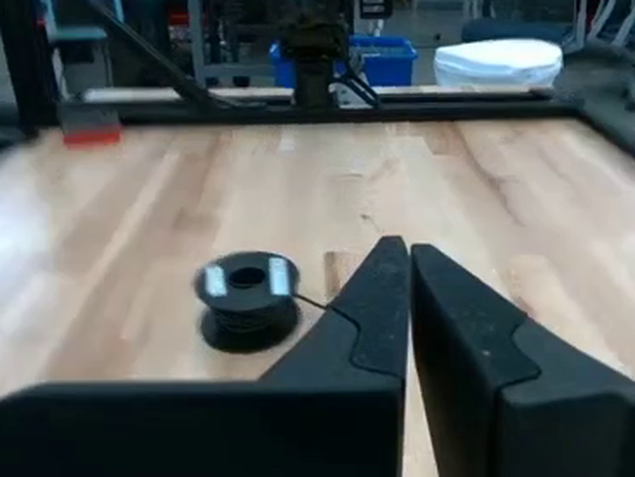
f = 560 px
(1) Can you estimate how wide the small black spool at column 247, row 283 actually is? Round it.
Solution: My estimate is 5 centimetres.
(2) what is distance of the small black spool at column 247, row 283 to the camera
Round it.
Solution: Looks like 37 centimetres.
